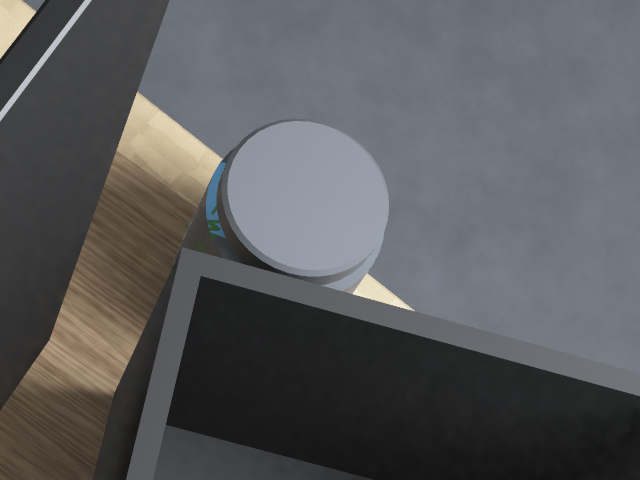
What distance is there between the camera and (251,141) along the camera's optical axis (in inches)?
34.37

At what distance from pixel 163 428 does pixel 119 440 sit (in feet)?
0.25

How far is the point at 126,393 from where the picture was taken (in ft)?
2.82

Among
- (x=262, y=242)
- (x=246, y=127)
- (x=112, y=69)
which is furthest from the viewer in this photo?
(x=246, y=127)

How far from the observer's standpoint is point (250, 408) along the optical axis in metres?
0.89

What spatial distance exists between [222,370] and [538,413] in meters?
0.13

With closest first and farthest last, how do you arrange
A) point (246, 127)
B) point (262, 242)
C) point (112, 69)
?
point (112, 69), point (262, 242), point (246, 127)

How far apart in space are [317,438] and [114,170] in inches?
6.41

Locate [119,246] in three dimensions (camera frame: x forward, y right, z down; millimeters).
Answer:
(962, -91, 3)

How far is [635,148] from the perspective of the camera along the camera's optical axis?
1.91m

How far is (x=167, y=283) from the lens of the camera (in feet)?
2.64

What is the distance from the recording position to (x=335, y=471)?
942 millimetres

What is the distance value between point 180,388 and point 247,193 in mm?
89

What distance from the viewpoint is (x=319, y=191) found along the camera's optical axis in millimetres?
872

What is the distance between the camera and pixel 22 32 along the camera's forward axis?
1.488ft

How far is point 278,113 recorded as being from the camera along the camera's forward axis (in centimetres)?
183.9

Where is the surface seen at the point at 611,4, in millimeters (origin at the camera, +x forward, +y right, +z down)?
(1965, 269, -217)

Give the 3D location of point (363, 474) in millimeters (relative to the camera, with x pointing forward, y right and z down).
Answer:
(941, 19, 104)

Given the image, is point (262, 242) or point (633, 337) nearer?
point (262, 242)

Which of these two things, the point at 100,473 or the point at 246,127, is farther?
the point at 246,127

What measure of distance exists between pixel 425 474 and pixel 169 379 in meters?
0.20

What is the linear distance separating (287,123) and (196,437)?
0.15 meters
